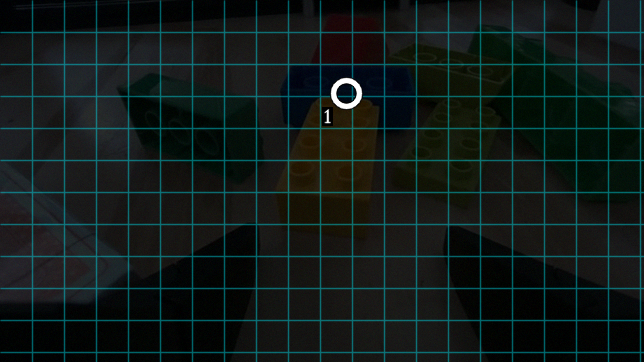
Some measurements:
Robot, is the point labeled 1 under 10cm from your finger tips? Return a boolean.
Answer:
True
